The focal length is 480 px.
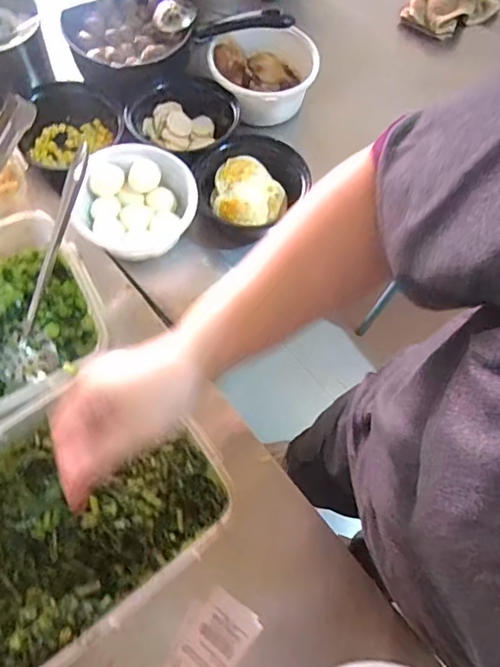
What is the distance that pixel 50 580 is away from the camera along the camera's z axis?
444 mm

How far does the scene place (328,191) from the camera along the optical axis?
335 millimetres

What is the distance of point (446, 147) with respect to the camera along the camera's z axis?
0.269m

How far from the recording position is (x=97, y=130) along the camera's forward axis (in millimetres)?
748

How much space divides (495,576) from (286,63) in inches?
32.04

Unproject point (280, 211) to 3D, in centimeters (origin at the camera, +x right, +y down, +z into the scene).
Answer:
(4.4, -17.4, 69.1)

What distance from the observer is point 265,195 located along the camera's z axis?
686 millimetres

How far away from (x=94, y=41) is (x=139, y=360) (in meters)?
0.662

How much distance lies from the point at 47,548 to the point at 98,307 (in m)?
0.242

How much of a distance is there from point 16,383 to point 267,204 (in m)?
0.396

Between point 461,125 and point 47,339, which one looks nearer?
point 461,125

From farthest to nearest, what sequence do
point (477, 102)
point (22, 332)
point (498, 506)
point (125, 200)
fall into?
point (125, 200) → point (22, 332) → point (477, 102) → point (498, 506)

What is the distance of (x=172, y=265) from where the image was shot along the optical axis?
67.6 cm

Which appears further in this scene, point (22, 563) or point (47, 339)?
point (47, 339)

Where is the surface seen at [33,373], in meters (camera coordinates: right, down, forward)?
(-0.241, 0.044, 0.536)

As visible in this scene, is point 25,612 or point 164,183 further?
point 164,183

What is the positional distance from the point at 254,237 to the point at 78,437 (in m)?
0.440

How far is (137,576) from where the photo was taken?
0.456 metres

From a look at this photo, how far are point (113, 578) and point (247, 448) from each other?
18.8cm

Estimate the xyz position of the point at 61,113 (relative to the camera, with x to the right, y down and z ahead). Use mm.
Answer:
(-292, -340, 755)

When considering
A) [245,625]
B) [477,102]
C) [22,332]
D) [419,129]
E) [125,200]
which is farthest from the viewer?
[125,200]

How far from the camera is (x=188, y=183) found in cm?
67.1

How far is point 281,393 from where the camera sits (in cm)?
131.2
